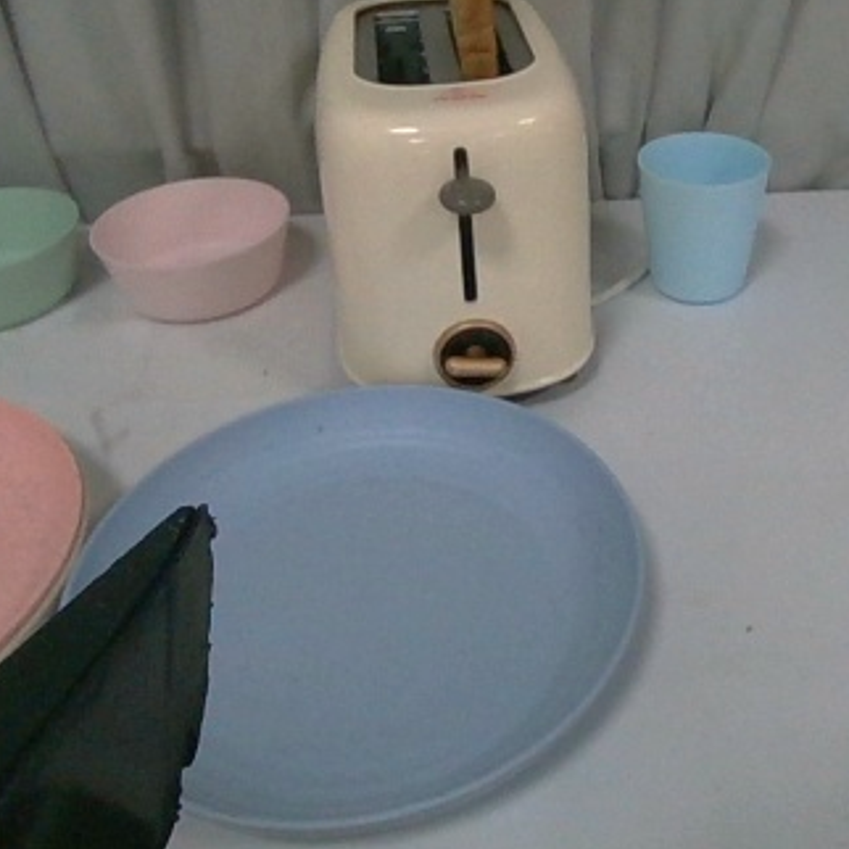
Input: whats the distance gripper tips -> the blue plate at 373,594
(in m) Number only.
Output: 0.357
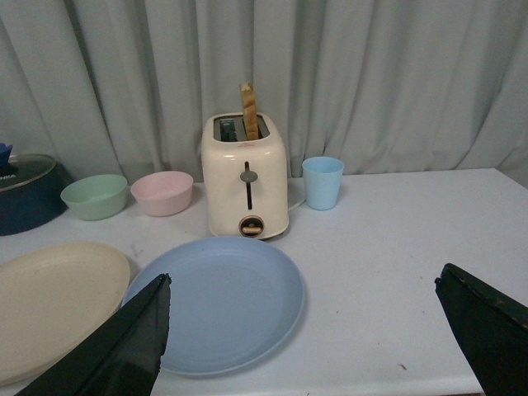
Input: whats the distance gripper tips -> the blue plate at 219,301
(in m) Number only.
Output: 0.357
